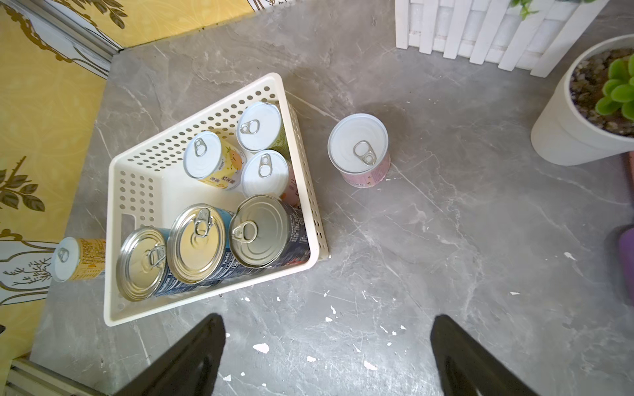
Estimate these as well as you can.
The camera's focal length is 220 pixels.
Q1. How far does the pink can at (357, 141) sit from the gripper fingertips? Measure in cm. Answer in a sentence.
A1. From the end effector fingertips to the pink can at (357, 141) it is 22.1cm.

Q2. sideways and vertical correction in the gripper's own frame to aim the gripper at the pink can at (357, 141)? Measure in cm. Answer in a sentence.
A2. The alignment correction needed for the pink can at (357, 141) in the gripper's own frame is 4.3cm right and 2.4cm up.

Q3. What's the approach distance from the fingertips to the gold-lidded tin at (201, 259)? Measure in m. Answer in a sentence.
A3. Along the gripper's pointing direction, the gold-lidded tin at (201, 259) lies ahead of the fingertips by 0.134m.

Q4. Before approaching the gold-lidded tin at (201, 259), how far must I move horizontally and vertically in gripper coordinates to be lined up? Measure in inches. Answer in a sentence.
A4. To center the gold-lidded tin at (201, 259) on the tool axis, the gripper moves 5.4in left and 3.2in down.

